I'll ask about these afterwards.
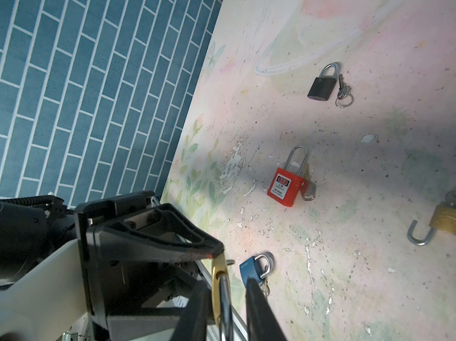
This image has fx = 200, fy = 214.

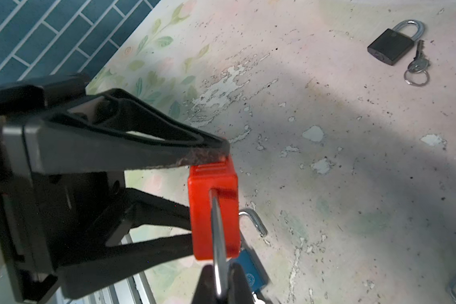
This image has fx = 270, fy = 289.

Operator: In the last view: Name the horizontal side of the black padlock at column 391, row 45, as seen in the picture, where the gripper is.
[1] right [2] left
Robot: 2
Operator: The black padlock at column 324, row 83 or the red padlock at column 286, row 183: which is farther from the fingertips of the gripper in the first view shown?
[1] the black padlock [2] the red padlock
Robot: 1
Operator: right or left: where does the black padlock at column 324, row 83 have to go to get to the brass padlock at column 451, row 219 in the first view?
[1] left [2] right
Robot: 2
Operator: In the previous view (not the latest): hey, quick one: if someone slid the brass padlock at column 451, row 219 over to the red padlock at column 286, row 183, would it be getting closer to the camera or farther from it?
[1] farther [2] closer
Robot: 1
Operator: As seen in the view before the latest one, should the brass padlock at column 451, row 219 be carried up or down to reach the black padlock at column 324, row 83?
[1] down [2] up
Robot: 2
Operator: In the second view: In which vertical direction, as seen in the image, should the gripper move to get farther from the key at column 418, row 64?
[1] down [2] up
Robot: 1
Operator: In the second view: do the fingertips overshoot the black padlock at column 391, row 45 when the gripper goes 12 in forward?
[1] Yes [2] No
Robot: 1
